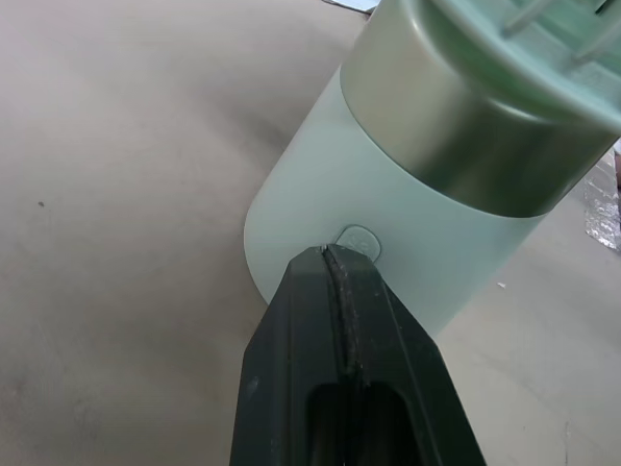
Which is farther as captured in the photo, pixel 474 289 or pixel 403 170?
pixel 474 289

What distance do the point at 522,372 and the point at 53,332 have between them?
15.7cm

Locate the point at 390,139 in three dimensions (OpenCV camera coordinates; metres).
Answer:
(0.017, -0.020, 0.088)

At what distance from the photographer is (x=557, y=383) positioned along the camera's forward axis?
160 millimetres

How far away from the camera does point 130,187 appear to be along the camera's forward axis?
13.3 centimetres

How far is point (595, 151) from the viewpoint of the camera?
0.088 meters

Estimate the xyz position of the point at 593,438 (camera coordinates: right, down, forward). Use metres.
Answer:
(0.104, 0.075, 0.149)

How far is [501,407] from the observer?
14.0cm

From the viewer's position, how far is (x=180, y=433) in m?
0.094

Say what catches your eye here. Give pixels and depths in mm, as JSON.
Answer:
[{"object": "small button", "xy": [361, 238], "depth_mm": 98}]

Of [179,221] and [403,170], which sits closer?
[403,170]

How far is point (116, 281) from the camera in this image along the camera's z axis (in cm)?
11.1

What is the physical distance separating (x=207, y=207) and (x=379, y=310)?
0.286 feet

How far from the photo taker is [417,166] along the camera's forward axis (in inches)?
3.41

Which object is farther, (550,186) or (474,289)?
(474,289)

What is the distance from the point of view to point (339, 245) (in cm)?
9.8

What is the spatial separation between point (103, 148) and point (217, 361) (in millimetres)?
84
